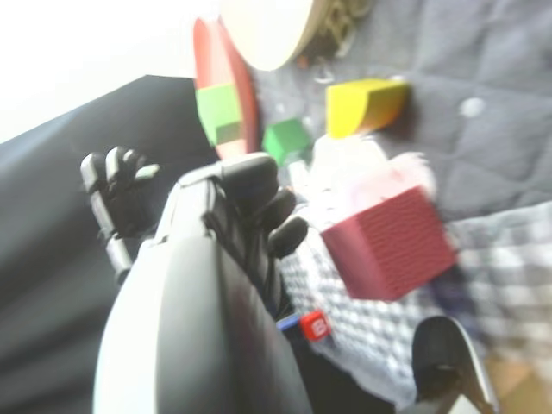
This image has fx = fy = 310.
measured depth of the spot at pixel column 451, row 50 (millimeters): 96
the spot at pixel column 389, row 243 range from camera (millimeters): 119
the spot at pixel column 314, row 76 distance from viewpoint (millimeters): 172
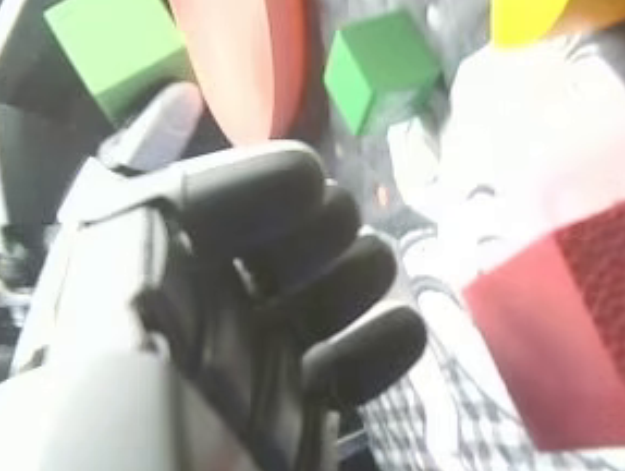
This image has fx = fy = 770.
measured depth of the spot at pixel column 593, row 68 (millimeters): 155
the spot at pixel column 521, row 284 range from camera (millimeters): 134
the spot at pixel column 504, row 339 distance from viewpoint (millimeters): 147
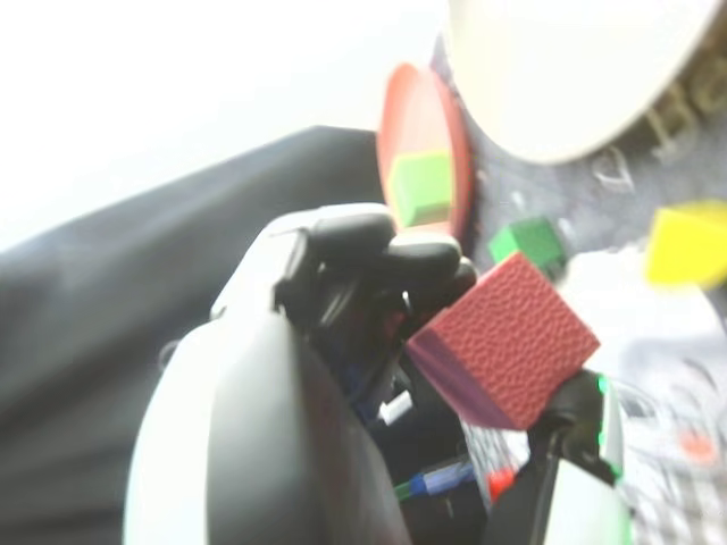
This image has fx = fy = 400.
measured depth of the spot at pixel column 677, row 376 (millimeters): 151
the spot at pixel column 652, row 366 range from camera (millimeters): 162
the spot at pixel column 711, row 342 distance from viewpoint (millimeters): 134
